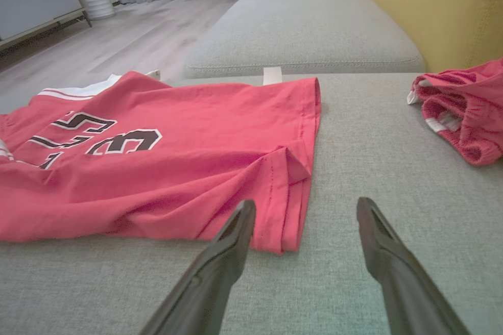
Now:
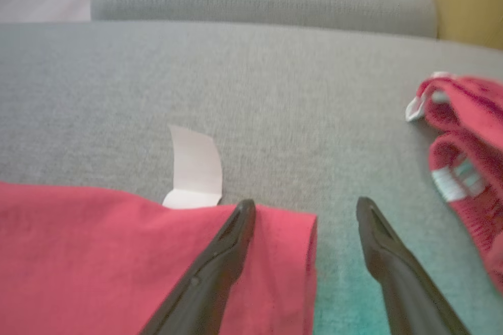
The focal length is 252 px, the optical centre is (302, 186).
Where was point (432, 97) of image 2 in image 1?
[419, 84]
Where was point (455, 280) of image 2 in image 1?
[446, 163]
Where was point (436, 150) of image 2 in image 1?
[426, 107]
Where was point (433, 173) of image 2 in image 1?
[426, 120]
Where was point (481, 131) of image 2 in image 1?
[441, 84]
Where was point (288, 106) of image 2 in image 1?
[338, 102]
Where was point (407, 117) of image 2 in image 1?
[408, 102]
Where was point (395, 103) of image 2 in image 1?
[400, 98]
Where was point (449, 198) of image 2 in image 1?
[436, 130]
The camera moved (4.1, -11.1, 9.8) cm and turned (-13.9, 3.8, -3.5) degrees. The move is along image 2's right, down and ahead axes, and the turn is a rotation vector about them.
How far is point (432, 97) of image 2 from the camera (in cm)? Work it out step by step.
Match in image 1: (419, 84)
Lens distortion: small
Without the rotation = (419, 84) rotated by (13.9, -3.8, 3.5) degrees = (422, 16)
Parallax in y = 16 - 97 = -81 px
Pixels from centre = 16 - 186 = -170 px
Depth = (focal length * move down - pixels from centre * move ahead) / parallax = (252 * (-11.1) - (-170) * 9.8) / (-81) = (-2797.2 - (-1666)) / (-81) = -1131.2 / (-81) = 14.0 cm
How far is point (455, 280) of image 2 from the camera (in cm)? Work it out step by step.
Match in image 1: (446, 163)
Lens distortion: small
Without the rotation = (446, 163) rotated by (13.9, -3.8, 3.5) degrees = (434, 109)
Parallax in y = 109 - 280 = -171 px
Pixels from centre = 109 - 186 = -77 px
Depth = (focal length * move down - pixels from centre * move ahead) / parallax = (252 * (-11.1) - (-77) * 9.8) / (-171) = (-2797.2 - (-754.6)) / (-171) = -2042.6 / (-171) = 11.9 cm
